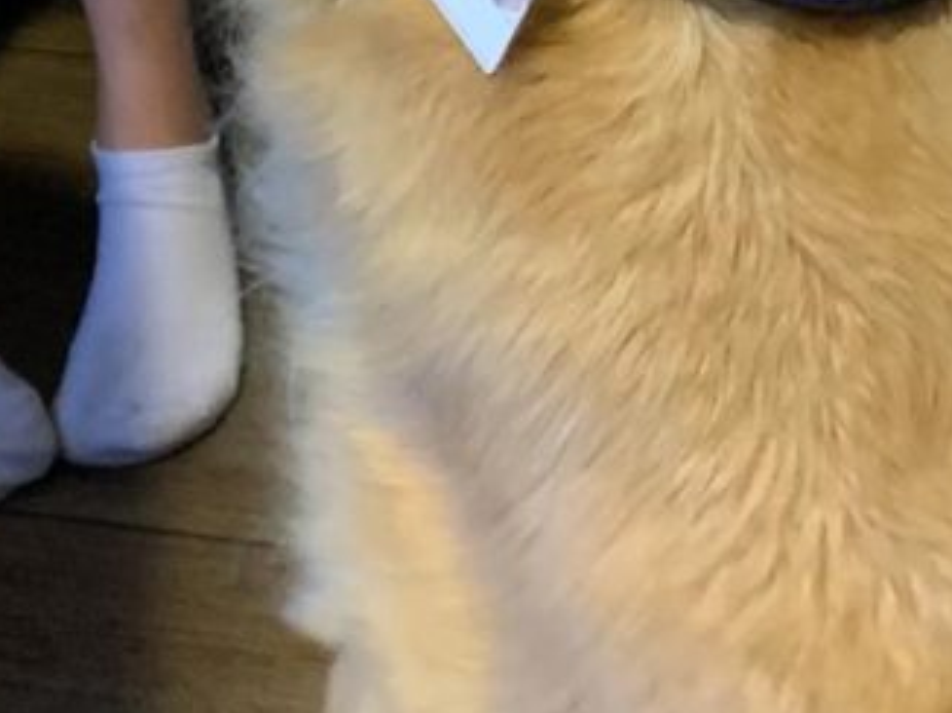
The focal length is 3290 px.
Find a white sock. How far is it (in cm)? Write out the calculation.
Position in the image: (153, 308)
Edges: (129, 463), (182, 150)
Apparent size = √((182 − 129)² + (463 − 150)²) = 317 px
Physical size ≈ 13.2 cm
Distance = focal length × physical size / apparent size = 3290 × 13.2 / 317 = 137.0 cm
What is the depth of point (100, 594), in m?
1.339
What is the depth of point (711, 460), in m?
0.947
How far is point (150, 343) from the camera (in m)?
1.368
